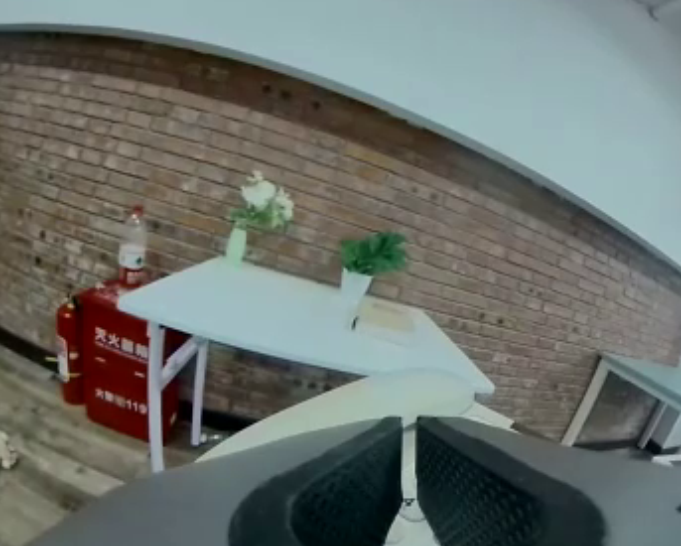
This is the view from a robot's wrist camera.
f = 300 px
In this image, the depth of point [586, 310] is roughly 124.8 centimetres.
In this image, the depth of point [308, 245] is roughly 112.8 centimetres.
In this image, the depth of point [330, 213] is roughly 111.2 centimetres.
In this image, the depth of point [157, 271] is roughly 111.4 centimetres.
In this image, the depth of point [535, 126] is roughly 94.0 centimetres.
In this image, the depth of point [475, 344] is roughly 123.3 centimetres.
